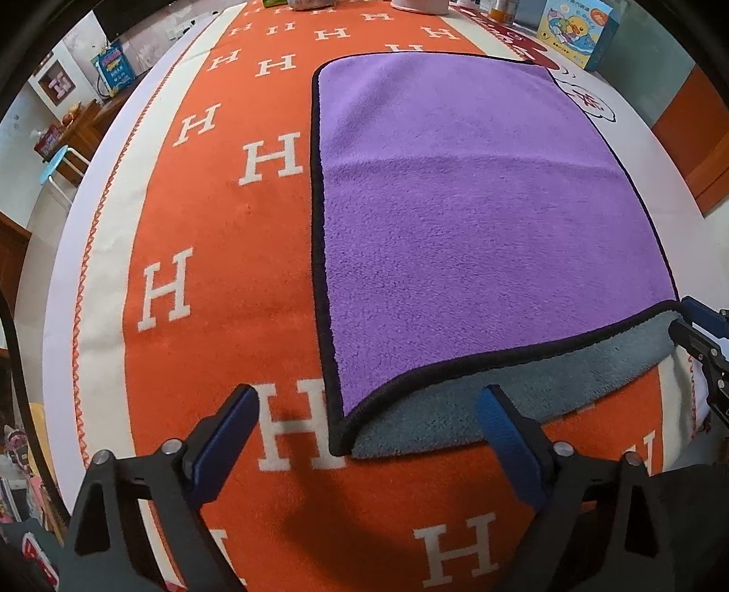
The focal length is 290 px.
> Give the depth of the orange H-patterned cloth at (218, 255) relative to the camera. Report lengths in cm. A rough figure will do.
16 centimeters
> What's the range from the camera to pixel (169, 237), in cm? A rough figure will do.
16 centimeters
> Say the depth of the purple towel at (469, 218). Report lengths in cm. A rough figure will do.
15 centimeters
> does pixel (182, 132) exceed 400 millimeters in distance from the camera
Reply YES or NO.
NO
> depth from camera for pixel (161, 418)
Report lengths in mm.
126 millimeters
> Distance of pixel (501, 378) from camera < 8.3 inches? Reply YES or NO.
YES
